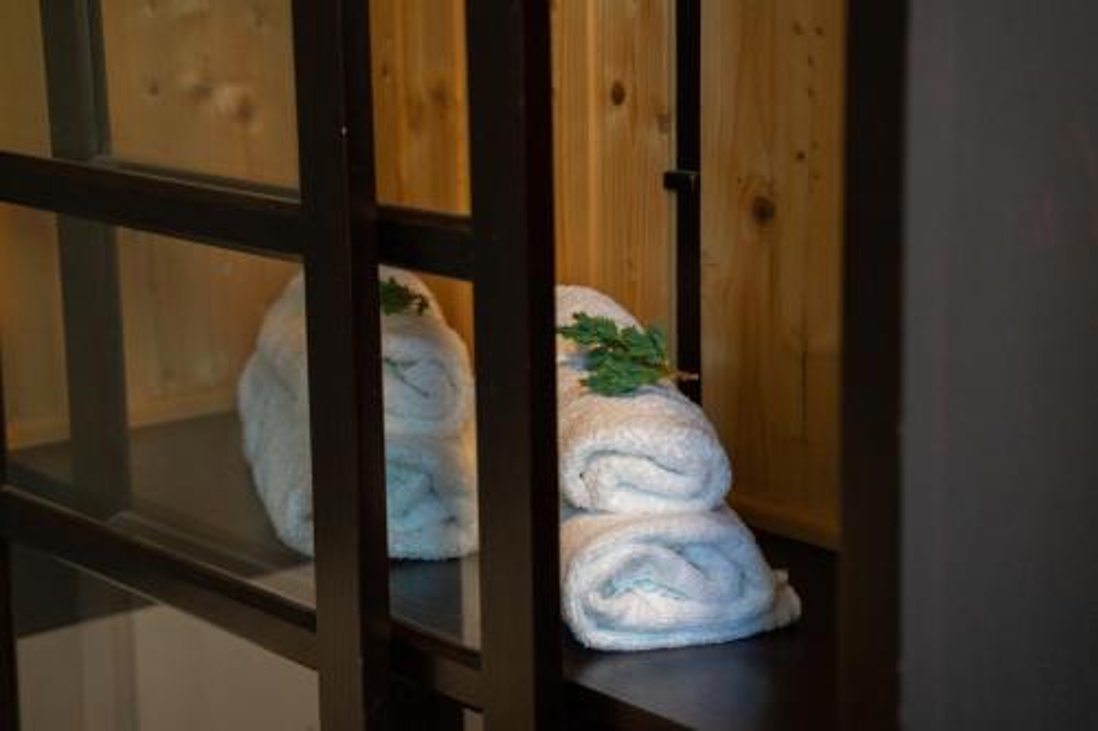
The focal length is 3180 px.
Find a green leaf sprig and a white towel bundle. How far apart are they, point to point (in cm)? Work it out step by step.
Green leaf sprig: at (620, 354), depth ≈ 227.5 cm
White towel bundle: at (651, 514), depth ≈ 218.7 cm
Difference across the image ≈ 11.2 cm
Depth difference = 227.5 − 218.7 = 8.8 cm
Total distance = √(difference across the image² + depth difference²) = √(11.2² + 8.8²) = 14.2 cm
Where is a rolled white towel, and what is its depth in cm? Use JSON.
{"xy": [668, 580], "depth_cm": 216.7}
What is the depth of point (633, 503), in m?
2.190
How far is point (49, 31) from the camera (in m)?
2.371
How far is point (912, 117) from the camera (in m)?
1.662
